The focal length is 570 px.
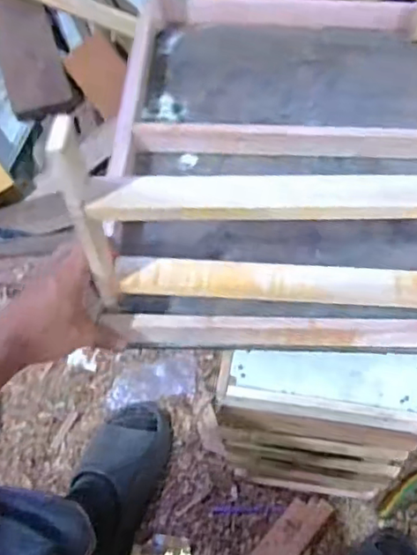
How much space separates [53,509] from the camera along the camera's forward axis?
542 millimetres

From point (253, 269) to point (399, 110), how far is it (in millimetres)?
310

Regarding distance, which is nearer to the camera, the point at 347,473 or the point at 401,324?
the point at 401,324

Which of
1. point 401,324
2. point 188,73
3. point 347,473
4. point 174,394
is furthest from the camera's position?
point 174,394

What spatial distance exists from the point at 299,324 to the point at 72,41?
0.796 meters

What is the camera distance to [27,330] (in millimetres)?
431

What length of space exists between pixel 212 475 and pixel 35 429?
26.6 cm

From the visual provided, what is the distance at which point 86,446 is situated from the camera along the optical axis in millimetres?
820

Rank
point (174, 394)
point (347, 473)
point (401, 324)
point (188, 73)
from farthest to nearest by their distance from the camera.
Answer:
point (174, 394) > point (188, 73) > point (347, 473) > point (401, 324)

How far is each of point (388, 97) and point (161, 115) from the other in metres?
0.273

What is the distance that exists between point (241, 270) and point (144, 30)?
0.389m

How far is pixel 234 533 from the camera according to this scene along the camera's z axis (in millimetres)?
724

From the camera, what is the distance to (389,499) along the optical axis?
0.735 meters

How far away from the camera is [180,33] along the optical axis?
2.577ft

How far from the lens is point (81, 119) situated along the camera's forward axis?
1.065m

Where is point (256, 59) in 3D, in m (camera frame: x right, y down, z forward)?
(0.063, -0.276, 0.753)

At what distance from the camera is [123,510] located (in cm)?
73.3

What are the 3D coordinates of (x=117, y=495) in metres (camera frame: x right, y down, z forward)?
(-0.116, 0.283, 0.733)

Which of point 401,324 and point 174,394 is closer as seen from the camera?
point 401,324

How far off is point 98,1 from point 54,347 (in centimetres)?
87.0

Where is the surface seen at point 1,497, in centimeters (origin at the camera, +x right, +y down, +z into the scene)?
(-18.2, 19.6, 50.9)

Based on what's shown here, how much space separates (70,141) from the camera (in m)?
1.056
